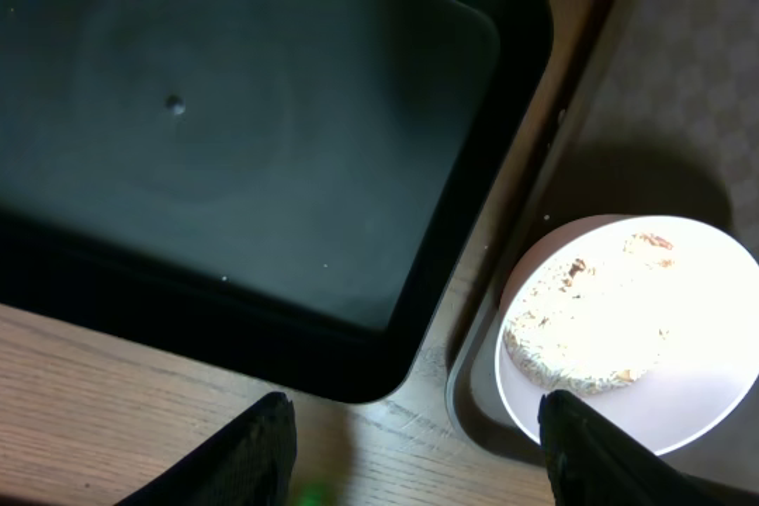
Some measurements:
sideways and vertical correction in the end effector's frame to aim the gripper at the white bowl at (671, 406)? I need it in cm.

13.0 centimetres to the right and 9.7 centimetres down

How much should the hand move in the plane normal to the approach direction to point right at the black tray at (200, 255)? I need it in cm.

10.4 centimetres to the left and 2.6 centimetres down

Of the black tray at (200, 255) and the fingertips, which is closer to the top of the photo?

the black tray at (200, 255)

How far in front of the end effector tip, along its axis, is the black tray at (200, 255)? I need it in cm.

12.8 centimetres

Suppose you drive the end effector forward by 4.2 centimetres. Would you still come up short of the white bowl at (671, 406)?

yep

